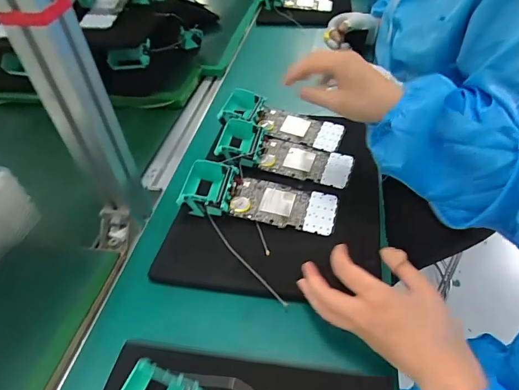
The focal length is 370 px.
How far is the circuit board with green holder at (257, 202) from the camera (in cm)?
46.1
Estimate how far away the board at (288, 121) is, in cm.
58.2
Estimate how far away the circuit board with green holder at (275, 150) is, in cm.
52.2
